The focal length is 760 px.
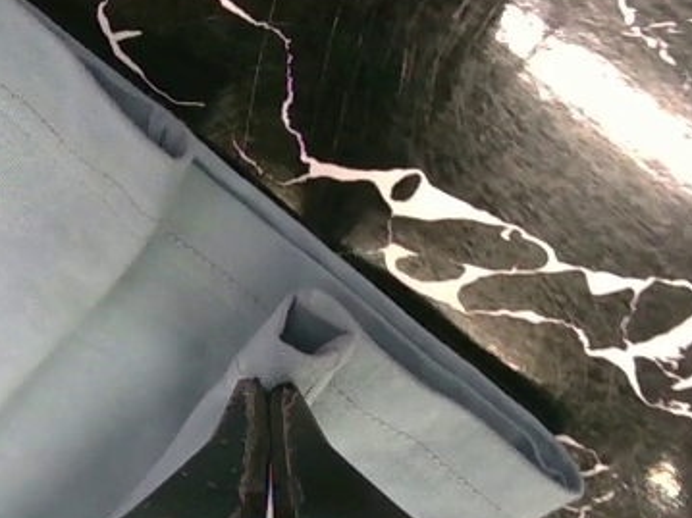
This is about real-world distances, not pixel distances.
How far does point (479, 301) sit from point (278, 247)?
1.82 inches

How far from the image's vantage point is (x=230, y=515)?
0.08m

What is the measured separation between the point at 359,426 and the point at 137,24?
10.2 centimetres

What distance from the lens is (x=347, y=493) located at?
9.0cm

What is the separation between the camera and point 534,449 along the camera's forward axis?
0.19 metres

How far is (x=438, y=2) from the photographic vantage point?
0.467 feet

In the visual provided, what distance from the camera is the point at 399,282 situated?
6.71 inches

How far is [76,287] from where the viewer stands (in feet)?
0.56

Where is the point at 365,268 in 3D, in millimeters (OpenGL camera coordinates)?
(4, -2, -170)

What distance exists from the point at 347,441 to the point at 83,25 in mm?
110

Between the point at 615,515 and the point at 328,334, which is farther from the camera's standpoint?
the point at 615,515

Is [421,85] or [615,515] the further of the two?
[615,515]

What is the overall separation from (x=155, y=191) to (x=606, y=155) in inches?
3.56

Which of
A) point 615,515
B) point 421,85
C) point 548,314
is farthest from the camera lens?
point 615,515

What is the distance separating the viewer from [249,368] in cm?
16.3

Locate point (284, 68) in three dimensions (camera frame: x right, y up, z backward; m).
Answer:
(-0.012, 0.037, -0.150)

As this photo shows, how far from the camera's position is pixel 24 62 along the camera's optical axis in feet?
0.48

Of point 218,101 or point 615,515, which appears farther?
point 615,515

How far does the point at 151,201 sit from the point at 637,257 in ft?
0.34

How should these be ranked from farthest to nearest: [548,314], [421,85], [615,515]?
[615,515]
[548,314]
[421,85]

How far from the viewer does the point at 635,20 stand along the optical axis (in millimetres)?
142

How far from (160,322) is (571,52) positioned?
0.11 metres

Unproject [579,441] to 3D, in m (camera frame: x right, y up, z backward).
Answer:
(0.057, -0.045, -0.188)
